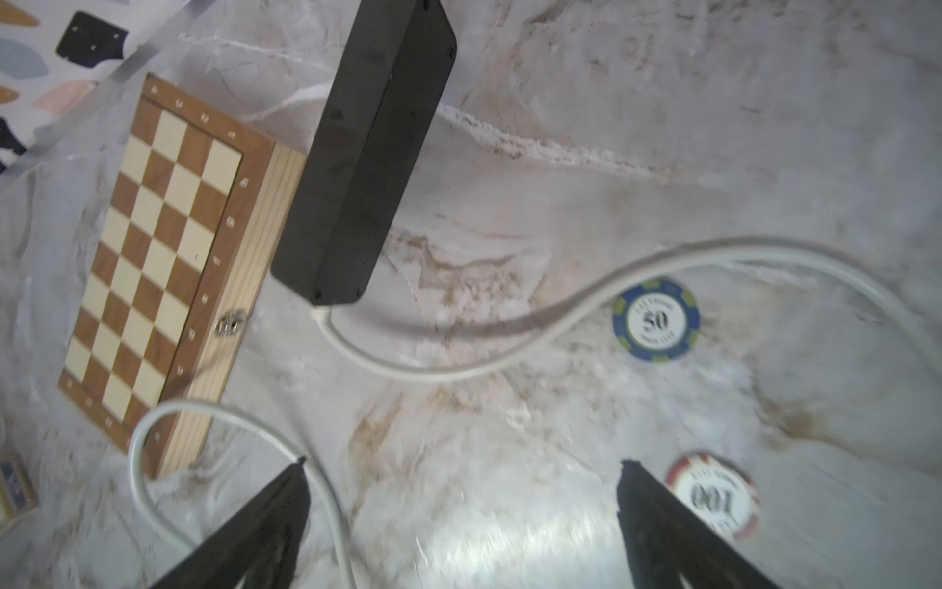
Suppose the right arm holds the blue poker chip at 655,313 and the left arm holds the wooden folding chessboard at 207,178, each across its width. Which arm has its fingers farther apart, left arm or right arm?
left arm
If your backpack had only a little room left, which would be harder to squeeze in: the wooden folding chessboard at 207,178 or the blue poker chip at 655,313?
the wooden folding chessboard
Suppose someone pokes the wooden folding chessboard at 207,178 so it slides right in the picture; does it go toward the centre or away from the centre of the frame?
toward the centre
